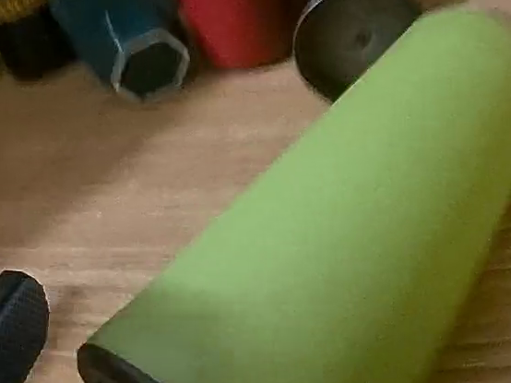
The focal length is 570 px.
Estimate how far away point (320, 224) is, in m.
0.118
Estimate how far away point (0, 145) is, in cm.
31.7
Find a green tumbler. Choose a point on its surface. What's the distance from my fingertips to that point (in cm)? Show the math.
Where the fingertips would meet: at (288, 276), depth ≈ 12.9 cm
Green tumbler: at (275, 359), depth ≈ 9.2 cm
Forward = object depth - fingertip depth = 9.2 - 12.9 = -3.7 cm
Right of the fingertips ≈ -0.3 cm
Down from the fingertips ≈ 0.5 cm
Distance = sqrt(forward^2 + right^2 + down^2) = sqrt((-3.7)^2 + (-0.3)^2 + 0.5^2) = 3.7 cm
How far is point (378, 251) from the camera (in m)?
0.116
